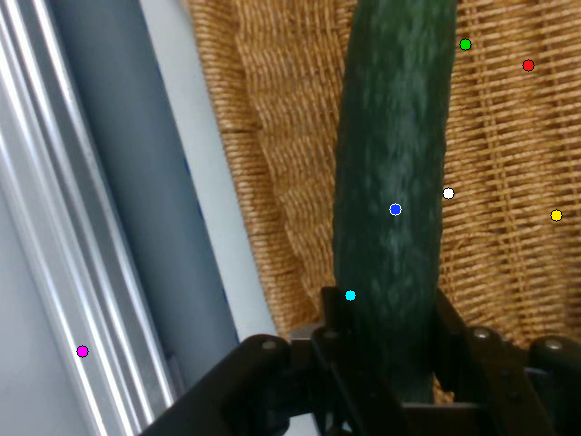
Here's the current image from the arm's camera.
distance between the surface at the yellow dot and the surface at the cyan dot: 148 millimeters
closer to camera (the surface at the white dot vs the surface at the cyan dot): The surface at the cyan dot
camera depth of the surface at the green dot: 250 millimeters
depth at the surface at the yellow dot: 258 millimeters
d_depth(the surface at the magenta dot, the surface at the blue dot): 320 millimeters
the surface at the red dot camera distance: 248 millimeters
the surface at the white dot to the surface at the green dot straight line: 68 millimeters
